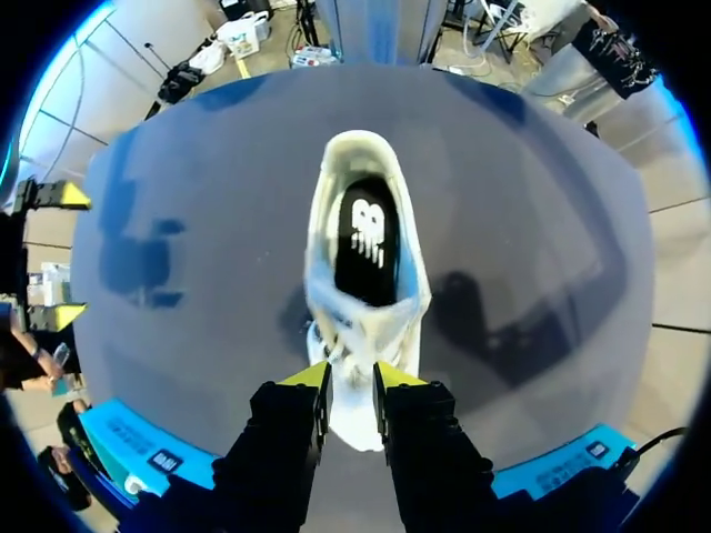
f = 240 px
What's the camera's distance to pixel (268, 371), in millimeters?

approx. 247 millimeters

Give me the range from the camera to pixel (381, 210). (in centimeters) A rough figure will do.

approx. 20 centimeters

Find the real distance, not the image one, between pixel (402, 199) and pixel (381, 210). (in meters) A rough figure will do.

approx. 0.04 meters

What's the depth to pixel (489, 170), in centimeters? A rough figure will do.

approx. 24 centimeters

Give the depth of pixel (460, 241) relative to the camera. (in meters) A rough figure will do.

approx. 0.24 meters

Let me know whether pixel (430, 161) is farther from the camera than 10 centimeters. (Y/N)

Y

